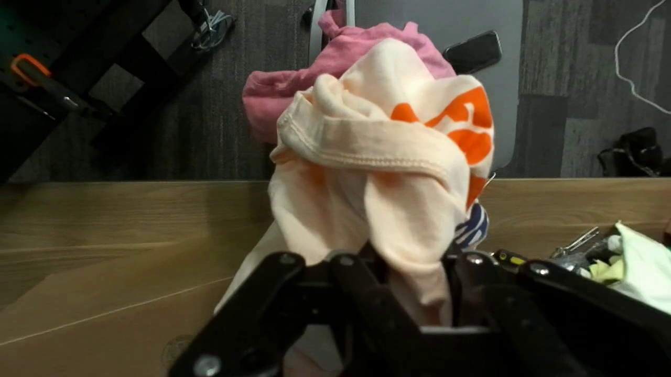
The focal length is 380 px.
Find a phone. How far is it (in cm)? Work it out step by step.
Position in the image: (474, 54)
Edge pixels: (468, 40), (480, 70)
Size in the image = √((480 - 468)² + (70 - 40)²) = 32 px
True size ≈ 7.9 cm
Depth = focal length · true size / size in the image = 380 · 7.9 / 32 = 93.8 cm
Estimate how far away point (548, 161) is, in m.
1.74
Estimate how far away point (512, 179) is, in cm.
85.3
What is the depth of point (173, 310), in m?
0.44
